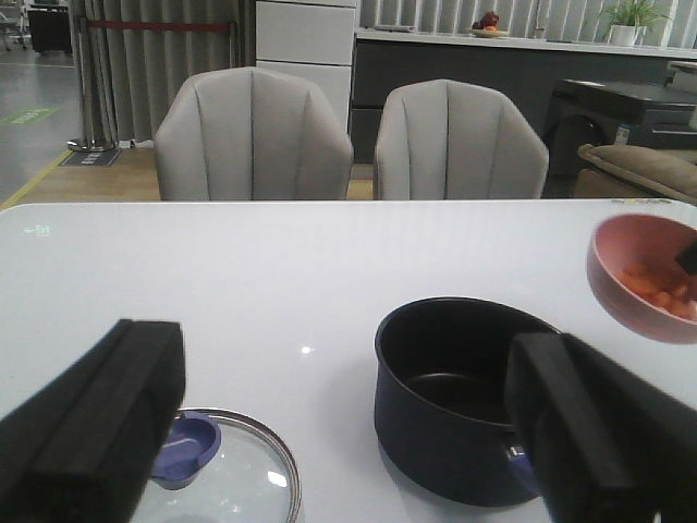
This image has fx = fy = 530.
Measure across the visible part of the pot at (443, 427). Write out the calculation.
Actual size ≈ 17.5 cm
Opposite edges: (447, 497), (469, 299)
Size in pixels = sqrt((469 - 447)^2 + (497 - 299)^2) = 199 px
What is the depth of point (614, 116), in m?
2.043
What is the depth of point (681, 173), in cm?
159.8
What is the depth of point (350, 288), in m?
0.690
